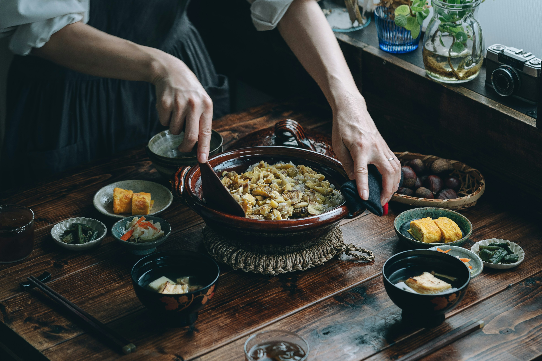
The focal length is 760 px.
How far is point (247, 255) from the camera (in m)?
1.131
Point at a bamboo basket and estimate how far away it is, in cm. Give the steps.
Location: (459, 172)
Edge pixels: (393, 193), (483, 189)
Apparent span = sqrt((483 - 393)^2 + (193 - 189)^2) = 90 px
Real span ≈ 15.4 cm
Distance from the camera = focal length * real span / apparent span = 760 * 15.4 / 90 = 130.0 cm
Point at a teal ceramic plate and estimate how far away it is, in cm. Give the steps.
Location: (433, 214)
Edge pixels: (393, 225), (472, 225)
Apparent span = 472 - 393 = 79 px
Real span ≈ 12.6 cm
Distance from the camera = focal length * real span / apparent span = 760 * 12.6 / 79 = 121.2 cm
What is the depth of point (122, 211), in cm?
126.7
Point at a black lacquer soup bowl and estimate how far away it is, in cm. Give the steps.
Location: (176, 302)
Edge pixels: (133, 284), (216, 284)
Apparent span = 216 - 133 = 83 px
Real span ≈ 11.6 cm
Distance from the camera = focal length * real span / apparent span = 760 * 11.6 / 83 = 106.2 cm
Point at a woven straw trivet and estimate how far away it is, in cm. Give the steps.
Location: (281, 253)
Edge pixels: (210, 253), (371, 253)
Apparent span = 371 - 210 = 161 px
Real span ≈ 24.1 cm
Distance from the camera = focal length * real span / apparent span = 760 * 24.1 / 161 = 113.8 cm
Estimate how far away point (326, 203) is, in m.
1.152
